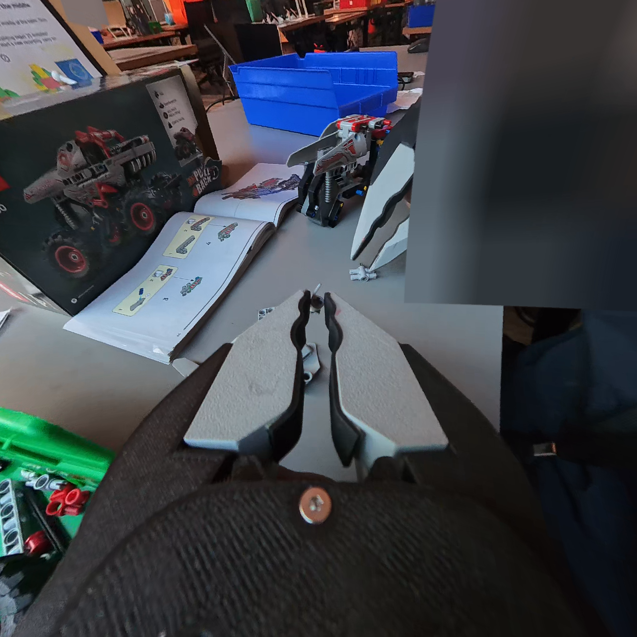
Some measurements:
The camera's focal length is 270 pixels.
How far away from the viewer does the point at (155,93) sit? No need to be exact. Maybe 28cm.
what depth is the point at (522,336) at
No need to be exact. Around 107cm.
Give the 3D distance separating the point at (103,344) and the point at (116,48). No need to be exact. That's roughly 495cm.
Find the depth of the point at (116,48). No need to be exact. 321cm.
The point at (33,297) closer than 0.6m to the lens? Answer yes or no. yes
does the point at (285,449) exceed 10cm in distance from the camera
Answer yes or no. no
